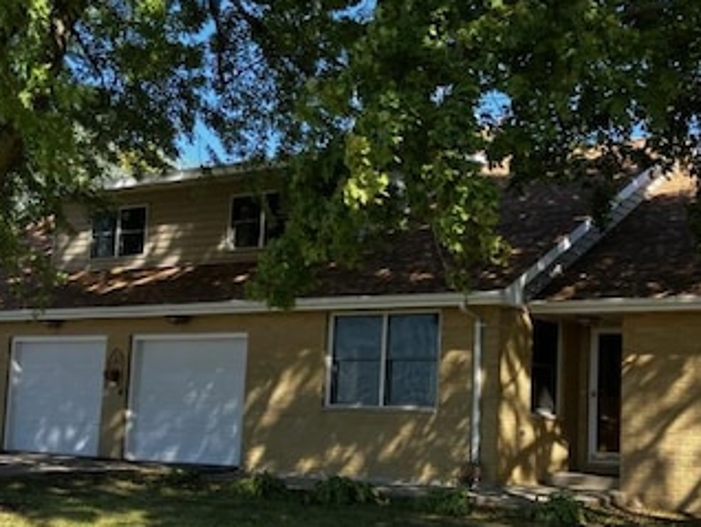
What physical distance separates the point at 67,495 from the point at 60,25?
18.1 feet

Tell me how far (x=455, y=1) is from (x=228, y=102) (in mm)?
7417

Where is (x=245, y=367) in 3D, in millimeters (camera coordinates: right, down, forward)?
(-1666, 1669, 17298)

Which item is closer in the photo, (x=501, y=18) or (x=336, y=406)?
(x=501, y=18)

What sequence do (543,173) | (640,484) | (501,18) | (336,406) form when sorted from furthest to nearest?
1. (336,406)
2. (640,484)
3. (543,173)
4. (501,18)

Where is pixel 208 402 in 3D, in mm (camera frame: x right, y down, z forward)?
(-2336, 2304, 17853)

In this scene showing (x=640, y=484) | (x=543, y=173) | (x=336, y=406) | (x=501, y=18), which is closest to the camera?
(x=501, y=18)

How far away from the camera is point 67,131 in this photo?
34.6ft

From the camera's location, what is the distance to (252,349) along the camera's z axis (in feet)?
56.4

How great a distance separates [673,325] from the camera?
13625 mm

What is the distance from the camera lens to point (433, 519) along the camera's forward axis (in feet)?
38.9

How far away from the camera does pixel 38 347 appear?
20.2m

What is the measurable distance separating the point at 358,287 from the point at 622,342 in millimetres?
3988

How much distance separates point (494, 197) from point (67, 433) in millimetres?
13914

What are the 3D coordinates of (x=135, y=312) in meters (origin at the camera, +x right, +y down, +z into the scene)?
(-3.55, 0.82, 18.07)

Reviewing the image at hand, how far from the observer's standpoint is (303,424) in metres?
16.4

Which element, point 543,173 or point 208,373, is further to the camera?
point 208,373

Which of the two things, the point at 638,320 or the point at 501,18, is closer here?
the point at 501,18

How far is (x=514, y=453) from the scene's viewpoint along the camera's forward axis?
47.9ft

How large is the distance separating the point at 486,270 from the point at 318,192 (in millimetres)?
6833

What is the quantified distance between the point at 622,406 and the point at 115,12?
27.1ft

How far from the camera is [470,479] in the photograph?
14.2 m

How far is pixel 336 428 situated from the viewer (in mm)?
15998
